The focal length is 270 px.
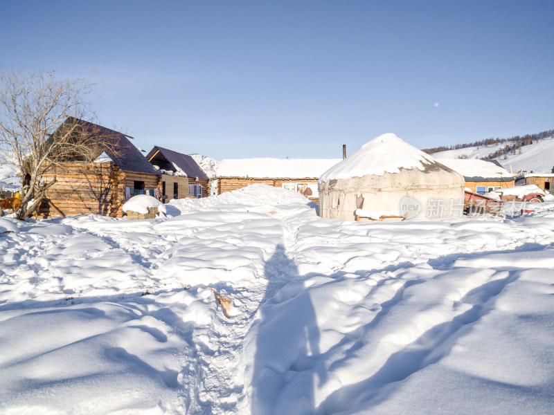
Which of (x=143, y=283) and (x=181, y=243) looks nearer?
(x=143, y=283)

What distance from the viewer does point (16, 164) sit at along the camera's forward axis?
9.12 m

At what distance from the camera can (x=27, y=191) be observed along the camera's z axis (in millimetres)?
9219

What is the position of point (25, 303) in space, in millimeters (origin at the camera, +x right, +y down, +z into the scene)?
(-3495, 1345, 3770)

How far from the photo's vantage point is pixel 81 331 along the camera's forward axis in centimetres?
272

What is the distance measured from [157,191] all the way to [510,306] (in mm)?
17366

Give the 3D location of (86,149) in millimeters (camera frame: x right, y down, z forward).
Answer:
(-6807, -2095, 9695)

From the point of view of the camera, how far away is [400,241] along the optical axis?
714 centimetres

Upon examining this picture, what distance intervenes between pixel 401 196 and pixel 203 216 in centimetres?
826

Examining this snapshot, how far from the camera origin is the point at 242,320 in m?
3.51

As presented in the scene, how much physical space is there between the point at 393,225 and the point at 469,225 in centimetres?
213

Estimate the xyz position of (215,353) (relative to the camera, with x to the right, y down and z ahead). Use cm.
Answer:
(-65, 154, 286)

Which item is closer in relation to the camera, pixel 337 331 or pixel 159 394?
pixel 159 394

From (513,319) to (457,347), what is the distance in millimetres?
778

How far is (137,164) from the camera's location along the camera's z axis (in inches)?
594

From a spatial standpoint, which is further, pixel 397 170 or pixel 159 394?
pixel 397 170

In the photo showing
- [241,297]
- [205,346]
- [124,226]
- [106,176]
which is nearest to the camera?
[205,346]

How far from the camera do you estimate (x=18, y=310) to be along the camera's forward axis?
10.3 feet

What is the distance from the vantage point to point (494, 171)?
25500 mm

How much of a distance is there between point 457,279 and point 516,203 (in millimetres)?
16837

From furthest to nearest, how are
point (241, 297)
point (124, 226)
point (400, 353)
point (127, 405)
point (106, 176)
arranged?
1. point (106, 176)
2. point (124, 226)
3. point (241, 297)
4. point (400, 353)
5. point (127, 405)

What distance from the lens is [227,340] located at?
10.1 feet

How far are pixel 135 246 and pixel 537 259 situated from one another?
8.16 m
